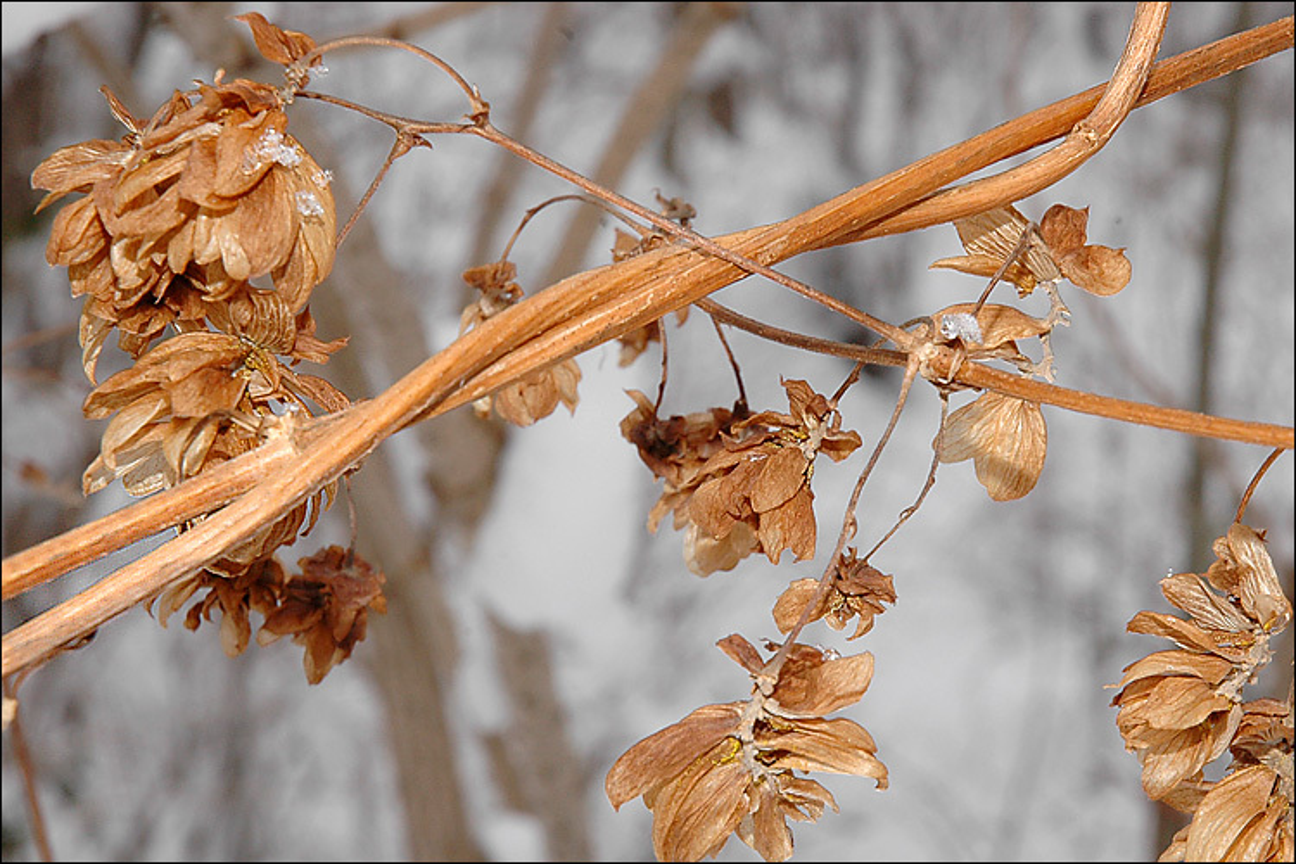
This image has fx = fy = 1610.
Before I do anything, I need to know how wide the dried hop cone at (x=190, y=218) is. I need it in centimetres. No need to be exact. I'd say 3 centimetres.
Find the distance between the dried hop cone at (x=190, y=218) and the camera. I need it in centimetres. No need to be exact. That's 17 centimetres.
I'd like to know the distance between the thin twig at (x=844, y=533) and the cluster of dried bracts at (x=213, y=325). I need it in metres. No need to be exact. Somewhere around 0.08 metres.
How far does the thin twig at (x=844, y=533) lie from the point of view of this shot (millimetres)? Approximately 167 millimetres.
